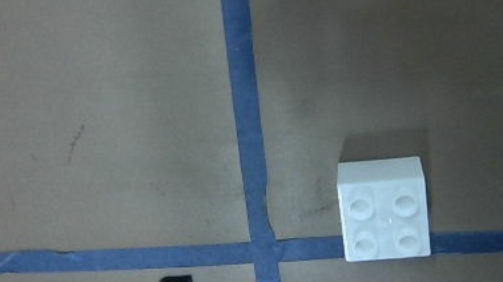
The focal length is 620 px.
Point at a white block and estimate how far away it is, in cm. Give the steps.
Position in the image: (382, 192)
Opposite edges: (379, 159), (387, 259)
Size in the image = √((387 - 379)² + (259 - 159)²) = 100 px
Actual size ≈ 3.6 cm
Depth = focal length × actual size / size in the image = 620 × 3.6 / 100 = 22.3 cm
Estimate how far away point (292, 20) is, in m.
0.227
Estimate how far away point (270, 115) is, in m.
0.237
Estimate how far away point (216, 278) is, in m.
0.258
